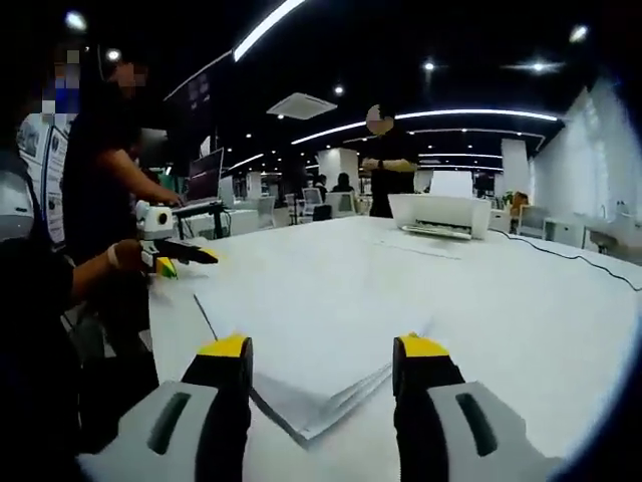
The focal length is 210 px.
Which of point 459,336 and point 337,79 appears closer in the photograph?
point 459,336

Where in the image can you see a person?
[387, 165]

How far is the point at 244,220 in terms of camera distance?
2139 mm

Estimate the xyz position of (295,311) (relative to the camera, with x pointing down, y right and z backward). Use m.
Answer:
(0.087, -0.033, -0.262)

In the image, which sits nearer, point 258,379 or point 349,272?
point 258,379

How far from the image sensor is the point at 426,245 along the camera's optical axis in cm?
57.2

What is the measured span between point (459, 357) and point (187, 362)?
0.265 meters

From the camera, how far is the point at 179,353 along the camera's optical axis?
0.162 m

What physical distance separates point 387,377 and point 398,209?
76.9cm

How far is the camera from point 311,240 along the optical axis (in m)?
0.685

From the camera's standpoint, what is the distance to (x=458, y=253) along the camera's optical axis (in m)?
0.475

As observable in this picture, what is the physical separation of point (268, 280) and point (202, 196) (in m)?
0.782

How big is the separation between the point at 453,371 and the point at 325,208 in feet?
8.056

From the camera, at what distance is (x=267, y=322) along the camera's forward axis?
23.7 cm

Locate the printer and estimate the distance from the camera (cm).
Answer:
(440,214), 72.0 cm

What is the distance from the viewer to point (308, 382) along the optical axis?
0.148 metres

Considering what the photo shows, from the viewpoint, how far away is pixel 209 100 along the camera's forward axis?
0.710 meters

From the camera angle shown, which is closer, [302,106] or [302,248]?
[302,248]

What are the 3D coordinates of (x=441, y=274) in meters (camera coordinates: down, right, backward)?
(0.058, 0.230, -0.354)
